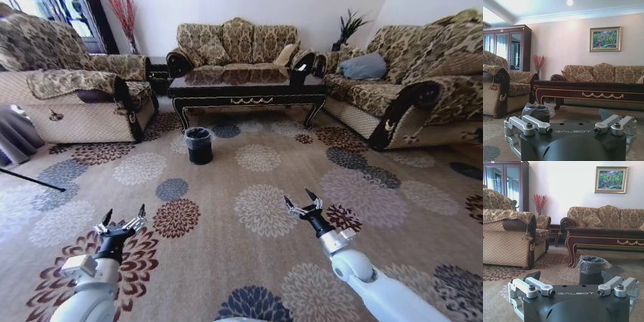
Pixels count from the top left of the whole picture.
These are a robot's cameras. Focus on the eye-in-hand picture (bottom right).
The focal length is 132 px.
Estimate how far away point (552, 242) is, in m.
3.365
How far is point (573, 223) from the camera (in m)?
2.658
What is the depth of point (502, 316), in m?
0.783
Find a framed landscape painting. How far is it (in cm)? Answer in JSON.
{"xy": [611, 179], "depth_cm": 329.3}
